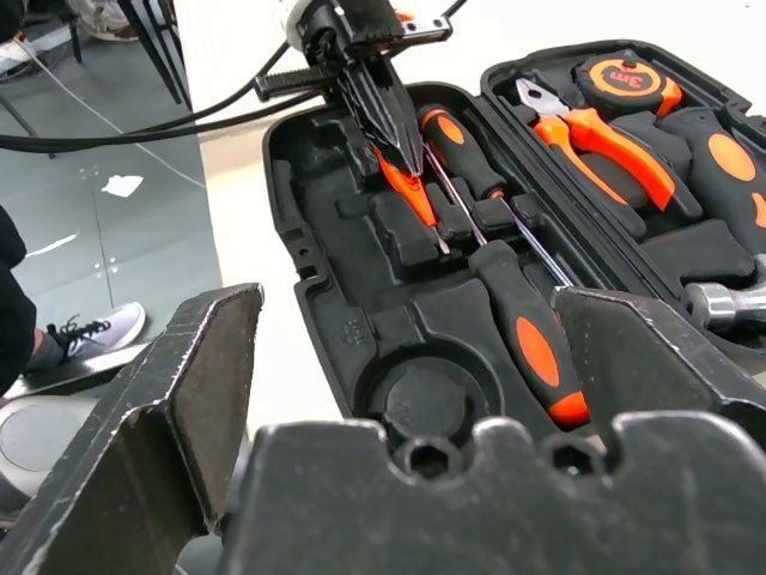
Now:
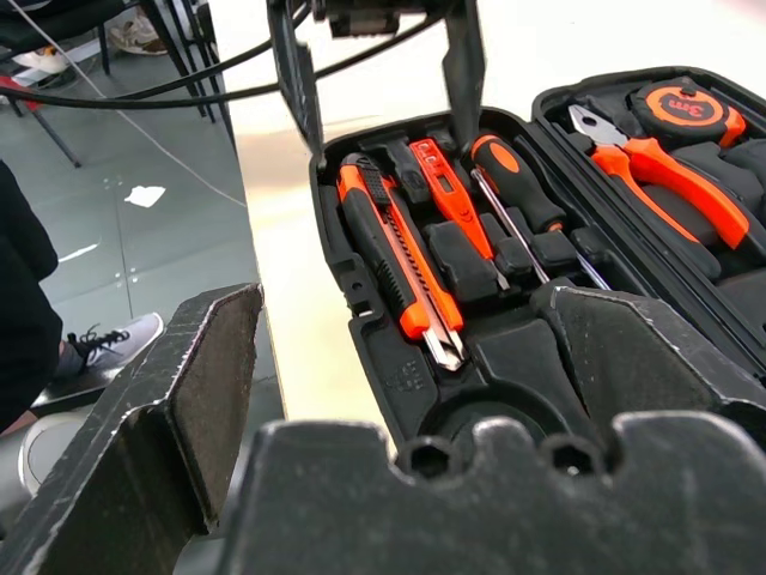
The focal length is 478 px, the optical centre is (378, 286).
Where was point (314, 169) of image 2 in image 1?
[266, 144]
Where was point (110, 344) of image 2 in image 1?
[91, 334]
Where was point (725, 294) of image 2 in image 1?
[647, 251]
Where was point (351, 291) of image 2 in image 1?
[298, 257]
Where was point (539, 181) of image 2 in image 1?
[483, 151]
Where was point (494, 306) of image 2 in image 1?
[436, 269]
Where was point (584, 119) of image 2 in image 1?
[530, 92]
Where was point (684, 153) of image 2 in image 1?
[621, 122]
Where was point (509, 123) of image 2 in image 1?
[457, 98]
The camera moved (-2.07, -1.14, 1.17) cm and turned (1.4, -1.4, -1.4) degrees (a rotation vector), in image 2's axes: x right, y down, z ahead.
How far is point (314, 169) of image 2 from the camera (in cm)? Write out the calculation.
Match in image 1: (266, 144)
Lens distortion: small
Corrected for the turn = (266, 144) rotated by (-1.4, 1.4, 1.4) degrees = (282, 155)
Disparity in x = 282 - 314 = -32 px
Pixels from centre = 282 - 378 = -96 px
Depth = (focal length × move right - pixels from centre × move ahead) / disparity = (478 × (-2.07) - (-96) × 1.17) / (-32) = (-989.46 - (-112.32)) / (-32) = -877.14 / (-32) = 27.4 cm
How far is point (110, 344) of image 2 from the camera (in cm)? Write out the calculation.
Match in image 1: (91, 334)
Lens distortion: small
Corrected for the turn = (91, 334) rotated by (-1.4, 1.4, 1.4) degrees = (105, 338)
Disparity in y = 338 - 344 = -6 px, too small to triangulate
Depth by eye ≈ 105.7 cm
